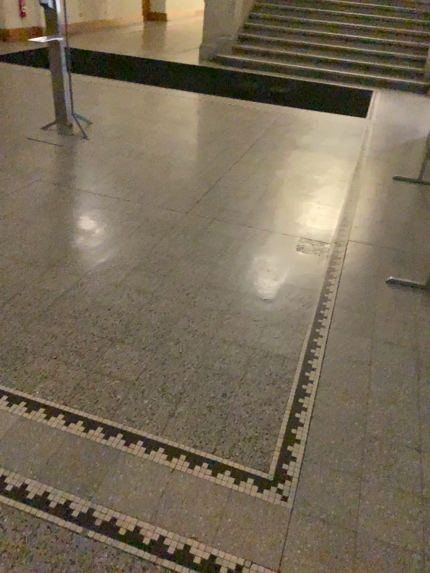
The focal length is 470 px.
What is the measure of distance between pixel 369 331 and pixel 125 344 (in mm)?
1175

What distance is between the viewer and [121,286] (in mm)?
2484

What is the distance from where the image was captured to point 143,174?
383 centimetres

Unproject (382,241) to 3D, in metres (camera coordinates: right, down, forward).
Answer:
(1.12, -0.26, 3.15)

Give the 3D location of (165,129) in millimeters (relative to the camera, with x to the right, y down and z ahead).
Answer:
(-504, -1569, 4941)

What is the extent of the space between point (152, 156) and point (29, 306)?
7.57 ft

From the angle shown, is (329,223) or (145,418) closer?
(145,418)

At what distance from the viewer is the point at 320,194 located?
374 centimetres

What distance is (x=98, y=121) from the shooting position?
196 inches

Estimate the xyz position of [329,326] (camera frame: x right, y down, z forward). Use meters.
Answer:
(0.57, 0.23, 2.33)

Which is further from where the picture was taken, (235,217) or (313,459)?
(235,217)

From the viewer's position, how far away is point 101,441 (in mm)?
1661

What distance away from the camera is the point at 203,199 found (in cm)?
351

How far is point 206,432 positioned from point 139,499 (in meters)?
0.34

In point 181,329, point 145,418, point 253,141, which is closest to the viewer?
point 145,418

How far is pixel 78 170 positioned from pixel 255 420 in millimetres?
2753

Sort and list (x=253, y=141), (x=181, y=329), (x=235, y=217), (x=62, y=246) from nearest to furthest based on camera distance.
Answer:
(x=181, y=329) < (x=62, y=246) < (x=235, y=217) < (x=253, y=141)

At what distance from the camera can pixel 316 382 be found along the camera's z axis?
6.55 feet

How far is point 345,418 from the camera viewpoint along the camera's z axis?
72.2 inches

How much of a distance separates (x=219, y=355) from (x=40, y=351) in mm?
769

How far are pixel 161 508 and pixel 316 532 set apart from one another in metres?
0.48

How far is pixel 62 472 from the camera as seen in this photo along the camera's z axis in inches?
61.3

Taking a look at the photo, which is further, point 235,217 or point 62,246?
point 235,217
